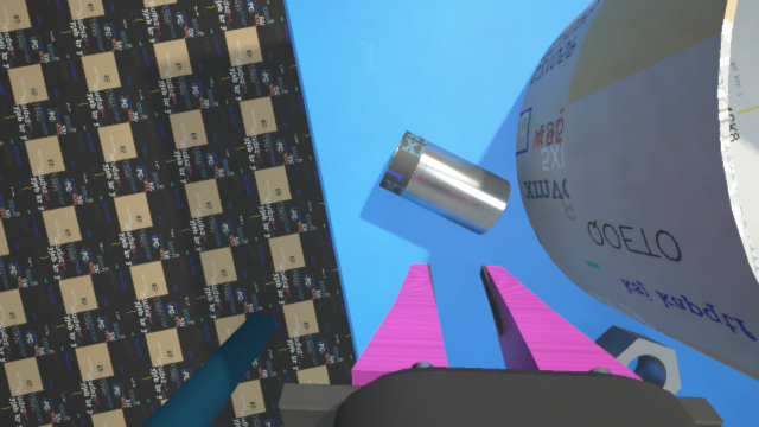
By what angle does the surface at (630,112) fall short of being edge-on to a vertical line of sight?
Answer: About 2 degrees.
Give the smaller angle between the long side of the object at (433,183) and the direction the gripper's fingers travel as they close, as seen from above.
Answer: About 24 degrees.
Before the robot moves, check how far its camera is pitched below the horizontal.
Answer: About 87 degrees.
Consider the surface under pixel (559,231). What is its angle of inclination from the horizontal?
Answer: About 88 degrees.
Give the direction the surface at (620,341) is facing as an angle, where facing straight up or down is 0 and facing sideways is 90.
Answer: About 90 degrees.
